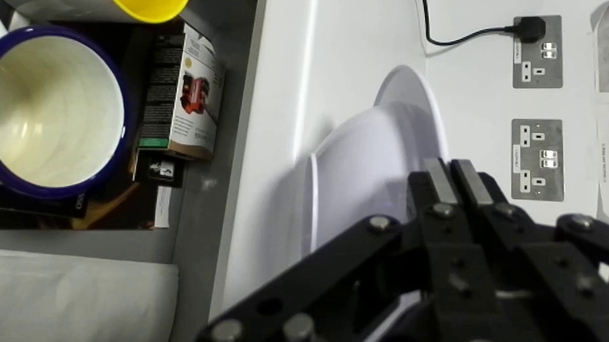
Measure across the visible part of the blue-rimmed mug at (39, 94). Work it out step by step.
Physical span ≈ 8.7 cm
Opposite edges: (39, 26), (39, 197)
Span in the image = 197 − 26 = 171 px
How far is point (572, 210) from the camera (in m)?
0.754
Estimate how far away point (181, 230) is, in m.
0.460
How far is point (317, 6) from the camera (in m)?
0.293
